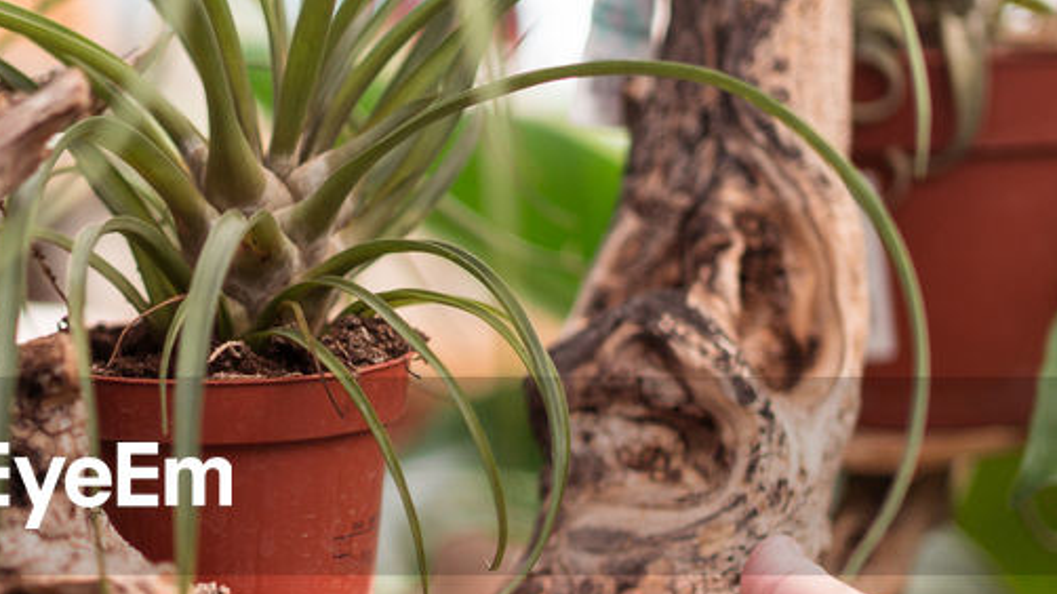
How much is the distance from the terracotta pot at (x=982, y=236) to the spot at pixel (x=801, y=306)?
Close to 11.3 cm.
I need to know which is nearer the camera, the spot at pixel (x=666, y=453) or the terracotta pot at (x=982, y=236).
That would be the spot at pixel (x=666, y=453).
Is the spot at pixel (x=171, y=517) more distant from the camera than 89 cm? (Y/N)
N
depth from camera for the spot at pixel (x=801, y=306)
50.3 cm from the camera.
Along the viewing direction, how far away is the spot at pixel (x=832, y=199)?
Roughly 50.2 cm from the viewpoint.
